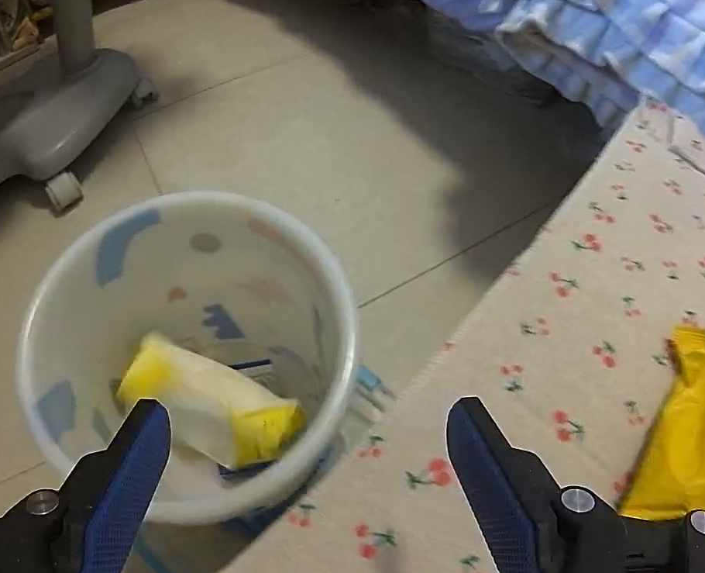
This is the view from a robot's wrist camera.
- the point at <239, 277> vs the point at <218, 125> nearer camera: The point at <239, 277>.
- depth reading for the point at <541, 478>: 82 mm.
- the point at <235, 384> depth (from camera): 314 mm.
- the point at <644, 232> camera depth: 255 mm.
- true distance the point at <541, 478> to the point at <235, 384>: 261 mm.
